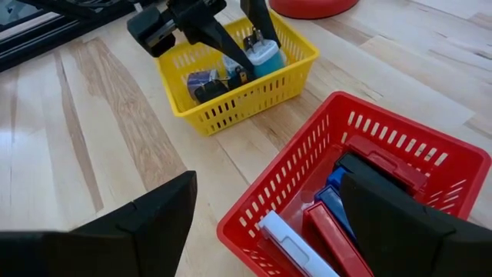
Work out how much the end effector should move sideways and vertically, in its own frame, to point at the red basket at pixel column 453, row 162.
Right 13.6 centimeters and down 2.1 centimeters.
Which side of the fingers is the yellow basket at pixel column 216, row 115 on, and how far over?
Left 4.1 centimeters.
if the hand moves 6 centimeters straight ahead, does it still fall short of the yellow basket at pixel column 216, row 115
Yes.
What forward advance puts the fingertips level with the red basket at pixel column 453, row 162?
6.2 centimeters.
